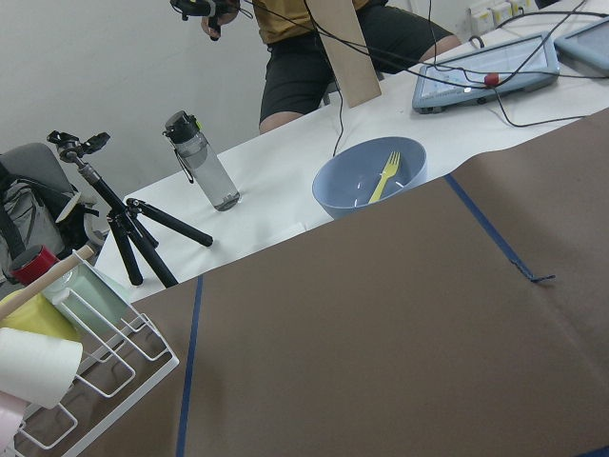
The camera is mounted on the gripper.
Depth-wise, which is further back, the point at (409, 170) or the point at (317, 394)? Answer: the point at (409, 170)
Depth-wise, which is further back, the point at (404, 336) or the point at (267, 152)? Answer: the point at (267, 152)
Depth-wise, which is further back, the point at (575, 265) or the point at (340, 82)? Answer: the point at (340, 82)
